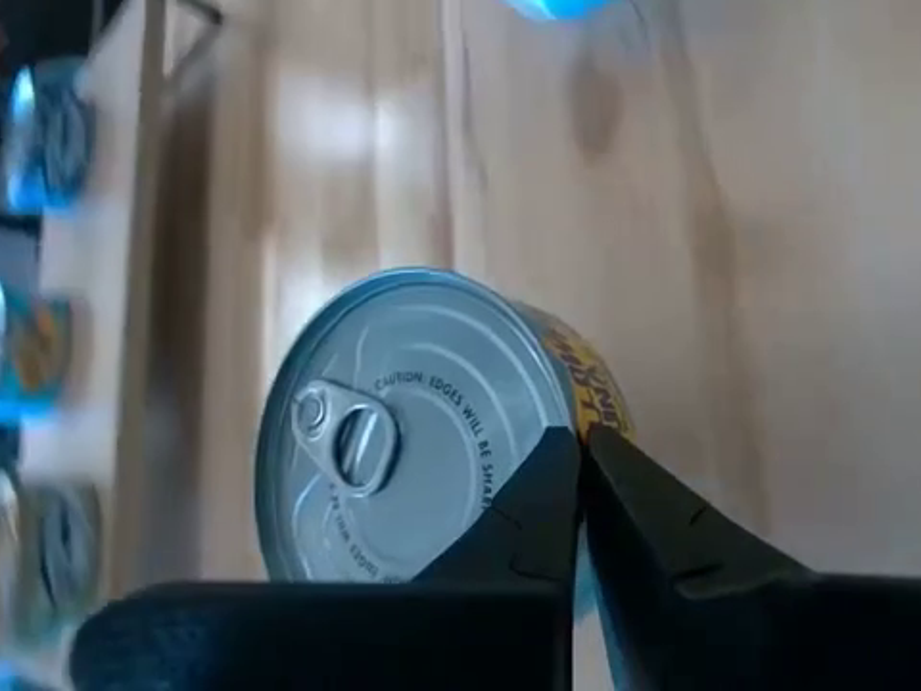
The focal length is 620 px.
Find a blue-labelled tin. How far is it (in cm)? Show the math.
Location: (29, 325)
Edges: (20, 420), (31, 295)
Size in pixels = √((31 - 20)² + (420 - 295)²) = 125 px
Real size ≈ 7.7 cm
Depth = focal length × real size / size in pixels = 620 × 7.7 / 125 = 38.2 cm
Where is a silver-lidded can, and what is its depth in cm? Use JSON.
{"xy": [430, 377], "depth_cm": 12.5}
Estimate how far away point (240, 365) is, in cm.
32.4
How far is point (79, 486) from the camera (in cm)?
31.5
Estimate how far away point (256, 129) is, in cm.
34.4
